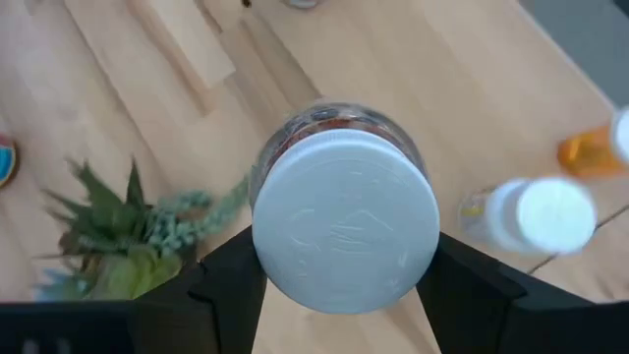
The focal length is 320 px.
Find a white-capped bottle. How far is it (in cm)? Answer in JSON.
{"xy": [529, 216], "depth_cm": 18.8}
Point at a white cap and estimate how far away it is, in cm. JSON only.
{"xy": [346, 210], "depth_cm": 8.2}
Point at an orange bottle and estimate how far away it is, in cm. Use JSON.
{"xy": [593, 155], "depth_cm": 24.0}
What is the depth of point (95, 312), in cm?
3.5
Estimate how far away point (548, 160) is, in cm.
27.8
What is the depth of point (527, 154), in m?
0.280
